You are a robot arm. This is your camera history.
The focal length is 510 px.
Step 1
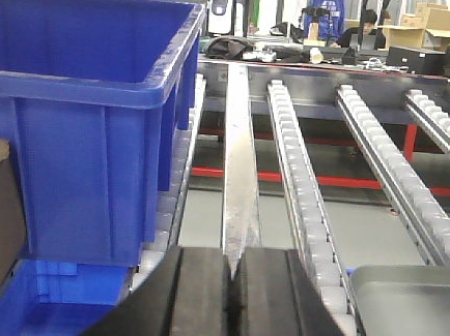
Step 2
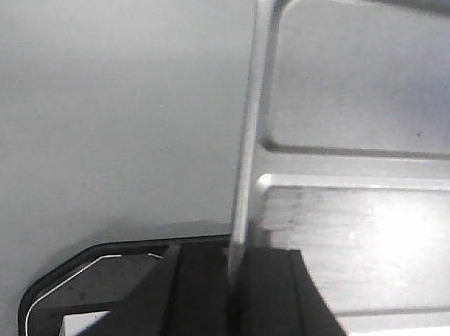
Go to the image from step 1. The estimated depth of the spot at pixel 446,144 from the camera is 87.6 cm.
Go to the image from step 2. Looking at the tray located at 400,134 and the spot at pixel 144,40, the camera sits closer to the tray located at 400,134.
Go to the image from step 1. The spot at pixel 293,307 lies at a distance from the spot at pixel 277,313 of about 0.4 cm.
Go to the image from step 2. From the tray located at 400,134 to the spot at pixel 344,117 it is 2.2 cm.
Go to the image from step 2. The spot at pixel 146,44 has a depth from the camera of 98.7 cm.
